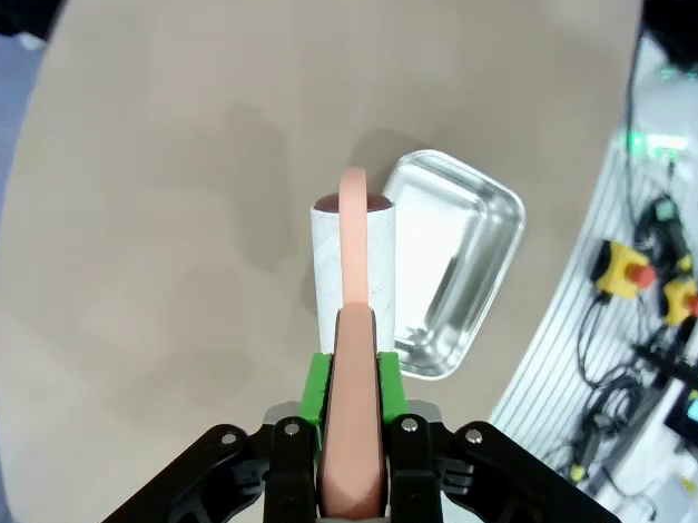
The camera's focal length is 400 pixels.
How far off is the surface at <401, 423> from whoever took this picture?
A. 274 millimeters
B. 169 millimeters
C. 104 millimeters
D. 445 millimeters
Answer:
C.
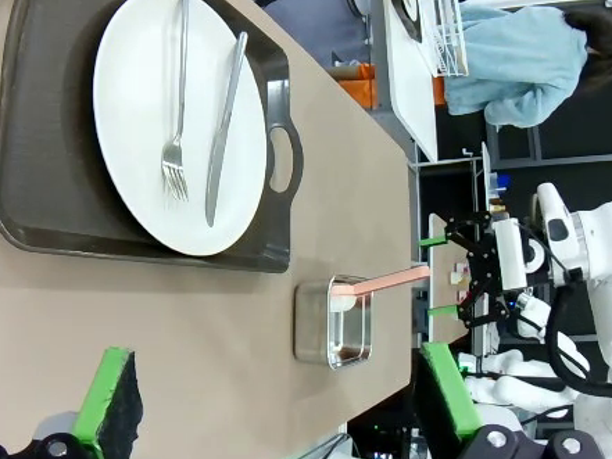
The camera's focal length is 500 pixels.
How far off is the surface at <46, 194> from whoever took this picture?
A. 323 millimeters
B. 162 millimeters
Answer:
A.
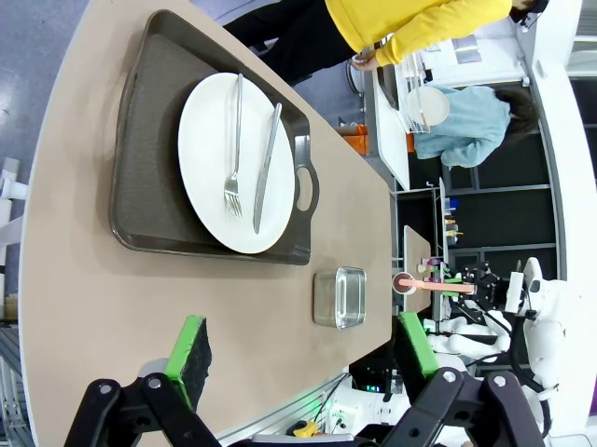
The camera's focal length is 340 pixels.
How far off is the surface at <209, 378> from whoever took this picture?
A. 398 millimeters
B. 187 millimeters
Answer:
A.
